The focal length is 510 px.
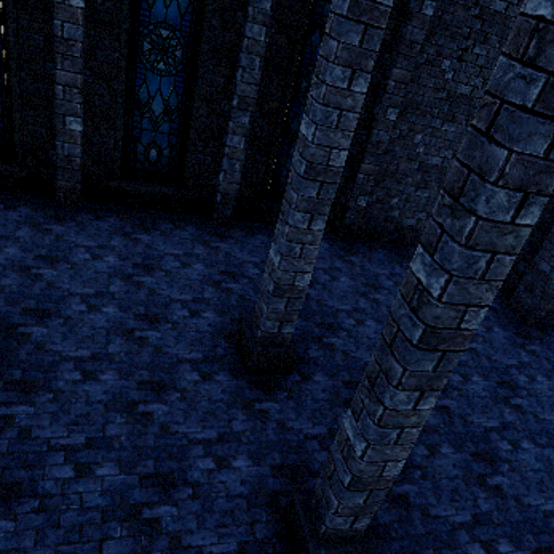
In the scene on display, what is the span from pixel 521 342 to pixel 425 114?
5.23 meters

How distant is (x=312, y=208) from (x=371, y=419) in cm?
300

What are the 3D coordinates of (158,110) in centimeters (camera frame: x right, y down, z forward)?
(-222, -311, 1042)

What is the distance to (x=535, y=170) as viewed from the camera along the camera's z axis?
2.94m

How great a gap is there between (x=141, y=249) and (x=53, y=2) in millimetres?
4000

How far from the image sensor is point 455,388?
26.9 feet

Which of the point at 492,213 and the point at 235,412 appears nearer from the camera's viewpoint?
the point at 492,213

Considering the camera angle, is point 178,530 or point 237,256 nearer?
point 178,530

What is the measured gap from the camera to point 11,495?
16.6 ft

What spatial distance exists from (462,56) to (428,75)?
0.77 m

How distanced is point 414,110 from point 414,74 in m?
0.73

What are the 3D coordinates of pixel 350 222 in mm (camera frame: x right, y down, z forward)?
(1757, -1217, 12106)

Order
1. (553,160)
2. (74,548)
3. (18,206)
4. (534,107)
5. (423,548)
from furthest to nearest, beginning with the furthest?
(18,206)
(423,548)
(74,548)
(553,160)
(534,107)

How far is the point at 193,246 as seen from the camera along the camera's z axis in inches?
404

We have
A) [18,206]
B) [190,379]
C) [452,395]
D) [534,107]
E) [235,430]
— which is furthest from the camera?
[18,206]

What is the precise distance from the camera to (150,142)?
10704mm

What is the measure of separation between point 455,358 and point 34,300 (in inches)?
250

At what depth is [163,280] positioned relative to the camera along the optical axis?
354 inches

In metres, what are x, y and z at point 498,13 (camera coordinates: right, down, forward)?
(4.40, -5.12, 10.38)

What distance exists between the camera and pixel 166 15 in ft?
31.6

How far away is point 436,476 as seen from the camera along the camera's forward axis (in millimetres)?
6427

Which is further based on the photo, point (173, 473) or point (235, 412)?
point (235, 412)

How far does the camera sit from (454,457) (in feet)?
22.3
